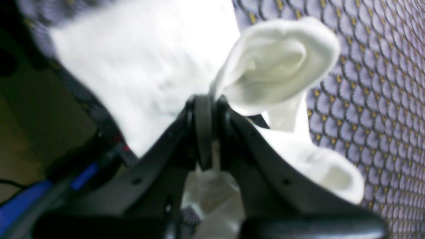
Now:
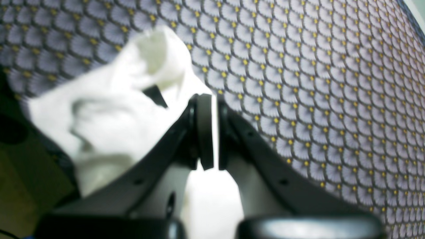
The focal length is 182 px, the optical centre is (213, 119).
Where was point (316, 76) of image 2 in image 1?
[367, 47]
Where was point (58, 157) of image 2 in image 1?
[90, 107]
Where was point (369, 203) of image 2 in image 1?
[374, 178]
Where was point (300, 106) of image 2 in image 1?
[343, 80]
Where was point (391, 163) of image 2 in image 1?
[403, 145]
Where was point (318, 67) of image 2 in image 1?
[371, 35]
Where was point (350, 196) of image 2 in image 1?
[361, 171]
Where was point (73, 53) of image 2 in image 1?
out of view
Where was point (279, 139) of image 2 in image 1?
[315, 111]
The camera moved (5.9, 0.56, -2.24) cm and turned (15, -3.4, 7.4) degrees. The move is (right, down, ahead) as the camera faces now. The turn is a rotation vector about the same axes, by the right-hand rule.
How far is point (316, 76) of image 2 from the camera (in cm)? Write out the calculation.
Same point in image 1: (367, 47)
Lens distortion: small
With the camera's turn undone = (367, 47) rotated by (-15, 3.4, -7.4) degrees = (366, 77)
Disparity in x = 366 - 316 = 50 px
Pixels from centre = 366 - 213 = 153 px
Depth = (focal length × move right - pixels from centre × move ahead) / disparity = (182 × 5.9 - 153 × (-2.24)) / 50 = (1073.8 - (-342.72)) / 50 = 1416.52 / 50 = 28.3 cm
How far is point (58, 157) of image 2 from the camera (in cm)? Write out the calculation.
Same point in image 1: (90, 107)
Lens distortion: small
With the camera's turn undone = (90, 107) rotated by (-15, 3.4, -7.4) degrees = (105, 170)
Disparity in x = 105 - 58 = 47 px
Pixels from centre = 105 - 213 = -108 px
Depth = (focal length × move right - pixels from centre × move ahead) / disparity = (182 × 5.9 - (-108) × (-2.24)) / 47 = (1073.8 - 241.92) / 47 = 831.88 / 47 = 17.7 cm
